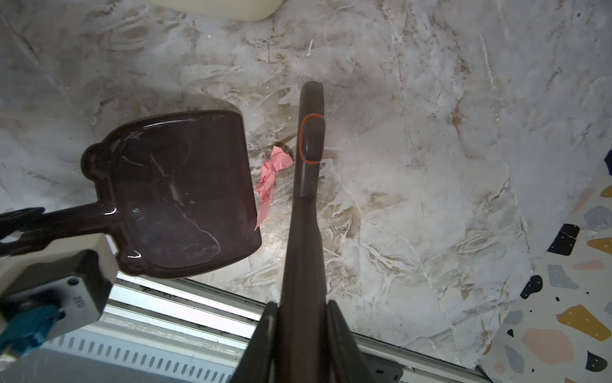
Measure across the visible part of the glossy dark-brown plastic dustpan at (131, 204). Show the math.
Actual size ≈ 13.8 cm
Opposite edges: (119, 127), (142, 274)
Apparent size = √((142 − 119)² + (274 − 127)²) = 149 px
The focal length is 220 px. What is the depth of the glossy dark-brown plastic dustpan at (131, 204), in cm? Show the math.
Distance = focal length × actual size / apparent size = 220 × 13.8 / 149 = 20.4 cm
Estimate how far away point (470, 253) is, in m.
0.339
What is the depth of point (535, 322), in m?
0.394
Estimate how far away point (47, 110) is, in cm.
22.4
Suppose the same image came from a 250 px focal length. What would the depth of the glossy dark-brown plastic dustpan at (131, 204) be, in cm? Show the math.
Distance = focal length × actual size / apparent size = 250 × 13.8 / 149 = 23.2 cm
